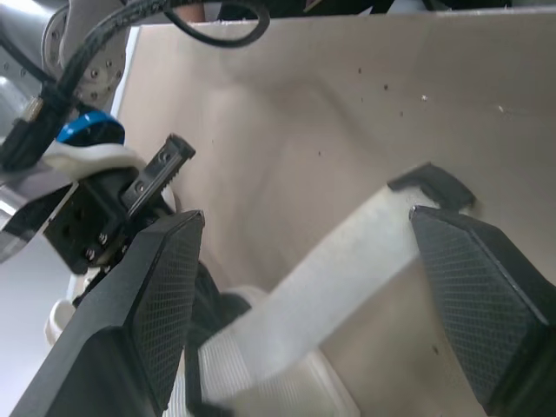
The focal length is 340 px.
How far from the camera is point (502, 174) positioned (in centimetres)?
9.3

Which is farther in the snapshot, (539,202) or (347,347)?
(347,347)

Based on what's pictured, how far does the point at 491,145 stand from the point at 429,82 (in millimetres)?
34

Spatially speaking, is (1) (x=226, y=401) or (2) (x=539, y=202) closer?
(2) (x=539, y=202)

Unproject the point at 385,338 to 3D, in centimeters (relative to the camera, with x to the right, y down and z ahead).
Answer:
(3.4, 4.4, 11.1)

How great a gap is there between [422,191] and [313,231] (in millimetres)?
53

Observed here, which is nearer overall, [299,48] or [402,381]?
[402,381]

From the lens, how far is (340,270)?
0.120 metres

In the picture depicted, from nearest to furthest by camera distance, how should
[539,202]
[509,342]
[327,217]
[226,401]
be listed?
[509,342], [539,202], [226,401], [327,217]

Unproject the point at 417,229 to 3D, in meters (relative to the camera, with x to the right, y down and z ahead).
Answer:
(0.039, 0.008, 0.098)

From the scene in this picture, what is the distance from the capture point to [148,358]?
62 mm

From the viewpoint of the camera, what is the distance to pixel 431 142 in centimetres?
11.2

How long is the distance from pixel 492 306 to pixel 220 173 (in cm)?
19.5

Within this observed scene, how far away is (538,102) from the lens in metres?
0.090

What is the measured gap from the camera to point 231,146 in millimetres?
231

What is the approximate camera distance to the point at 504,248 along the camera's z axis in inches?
2.75

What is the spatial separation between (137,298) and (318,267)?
7.7 cm

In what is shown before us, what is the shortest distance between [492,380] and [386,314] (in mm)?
47

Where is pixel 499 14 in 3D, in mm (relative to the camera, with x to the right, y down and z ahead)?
(66, -57, 103)

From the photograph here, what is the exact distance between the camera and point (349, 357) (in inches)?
4.75

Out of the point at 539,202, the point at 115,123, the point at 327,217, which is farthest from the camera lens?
the point at 115,123

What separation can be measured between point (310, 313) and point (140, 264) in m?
0.073

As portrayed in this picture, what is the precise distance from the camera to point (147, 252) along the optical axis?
2.81 inches
